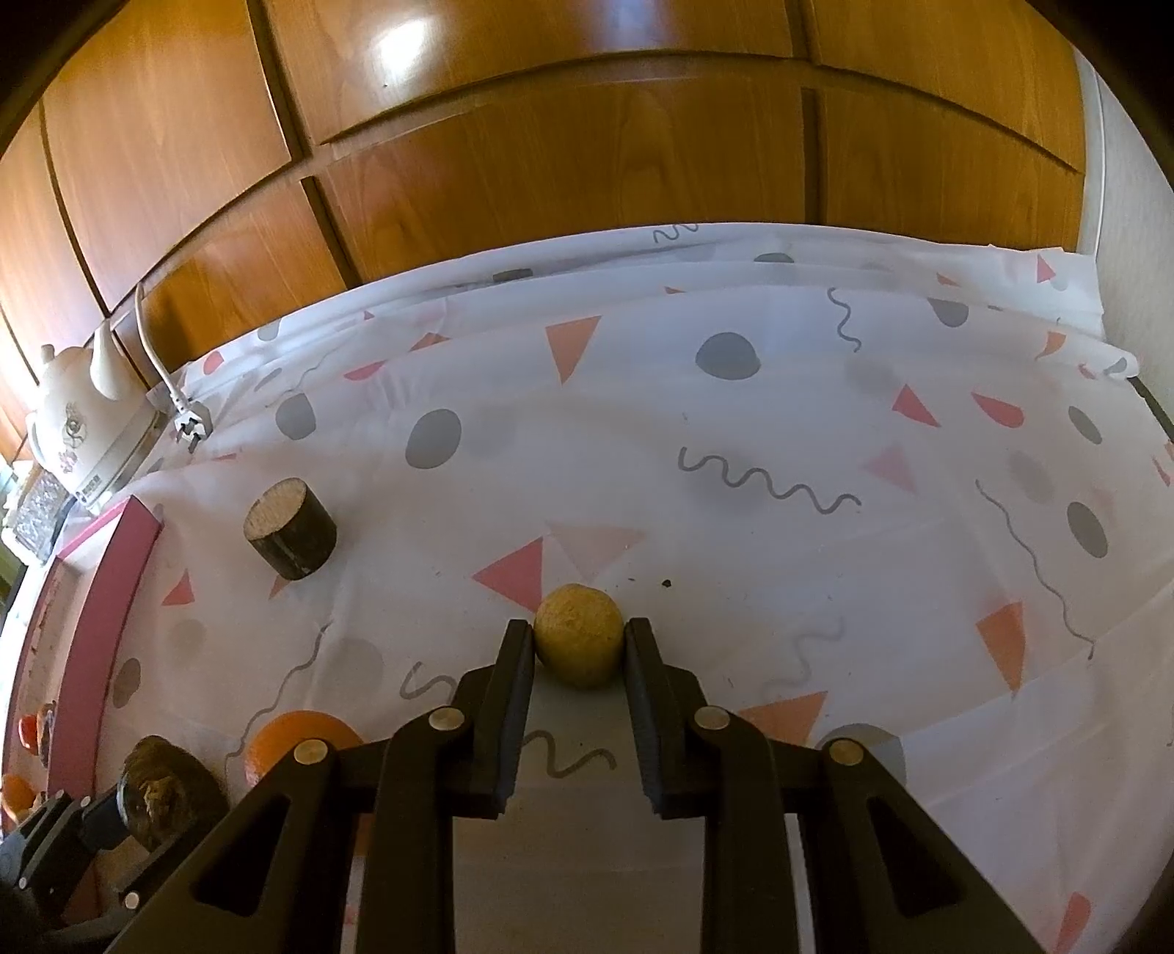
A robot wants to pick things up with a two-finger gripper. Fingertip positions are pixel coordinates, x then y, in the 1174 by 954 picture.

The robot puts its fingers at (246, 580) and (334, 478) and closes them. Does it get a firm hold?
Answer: Yes

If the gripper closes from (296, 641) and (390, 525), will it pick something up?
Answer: No

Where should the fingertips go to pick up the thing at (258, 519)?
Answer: [[257, 584], [343, 491]]

